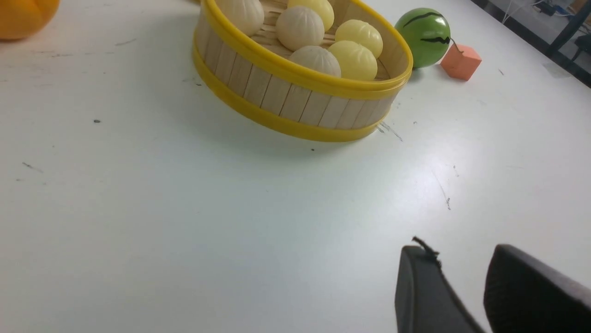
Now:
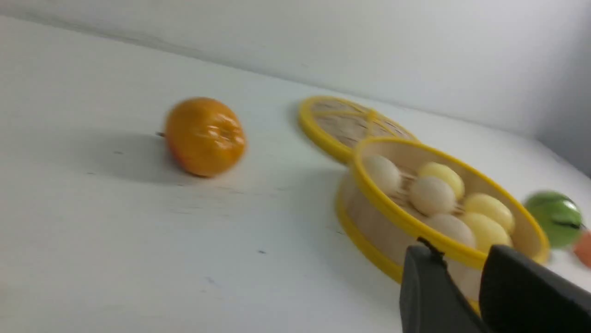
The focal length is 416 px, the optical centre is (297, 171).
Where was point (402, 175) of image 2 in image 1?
[268, 9]
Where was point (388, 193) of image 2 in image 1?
[250, 32]
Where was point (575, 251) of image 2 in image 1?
[441, 64]
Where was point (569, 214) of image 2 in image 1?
[437, 29]
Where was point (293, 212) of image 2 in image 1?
[141, 69]
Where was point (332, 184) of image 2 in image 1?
[188, 30]
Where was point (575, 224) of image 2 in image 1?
[443, 38]
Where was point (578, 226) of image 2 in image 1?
[446, 41]
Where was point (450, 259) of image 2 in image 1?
[317, 93]
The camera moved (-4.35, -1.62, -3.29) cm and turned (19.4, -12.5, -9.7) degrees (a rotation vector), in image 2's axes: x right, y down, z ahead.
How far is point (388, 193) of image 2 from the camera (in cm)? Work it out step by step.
Same point in image 1: (250, 32)
Lens distortion: small
Without the rotation = (250, 32) rotated by (-19.4, 12.5, 9.7) degrees = (353, 179)
Parallax in x = 353 - 388 = -35 px
Pixels from centre = 353 - 297 = 56 px
Depth = (focal length * move right - pixels from centre * move ahead) / parallax = (416 * (-4.35) - 56 * (-3.29)) / (-35) = (-1809.6 - (-184.24)) / (-35) = -1625.36 / (-35) = 46.4 cm
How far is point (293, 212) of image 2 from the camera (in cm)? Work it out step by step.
Same point in image 1: (141, 69)
Lens distortion: small
Without the rotation = (141, 69) rotated by (-19.4, 12.5, 9.7) degrees = (248, 198)
Parallax in x = 248 - 293 = -45 px
Pixels from centre = 248 - 297 = -49 px
Depth = (focal length * move right - pixels from centre * move ahead) / parallax = (416 * (-4.35) - (-49) * (-3.29)) / (-45) = (-1809.6 - 161.21) / (-45) = -1970.81 / (-45) = 43.8 cm
